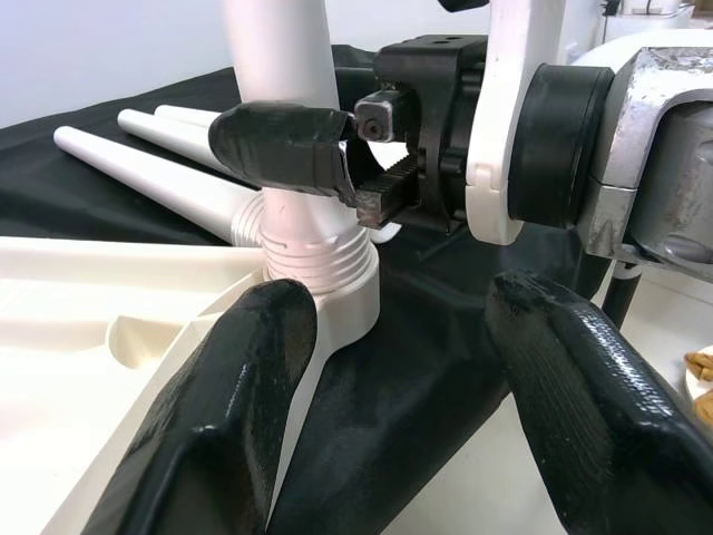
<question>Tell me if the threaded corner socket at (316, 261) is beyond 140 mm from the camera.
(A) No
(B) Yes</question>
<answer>B</answer>
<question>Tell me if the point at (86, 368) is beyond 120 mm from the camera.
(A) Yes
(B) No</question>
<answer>A</answer>
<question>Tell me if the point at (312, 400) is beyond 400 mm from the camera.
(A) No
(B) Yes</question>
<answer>A</answer>
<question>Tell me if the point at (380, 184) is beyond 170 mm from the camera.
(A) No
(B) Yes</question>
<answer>A</answer>
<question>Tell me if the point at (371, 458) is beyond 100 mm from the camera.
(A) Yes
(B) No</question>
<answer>A</answer>
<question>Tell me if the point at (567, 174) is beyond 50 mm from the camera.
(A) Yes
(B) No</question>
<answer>A</answer>
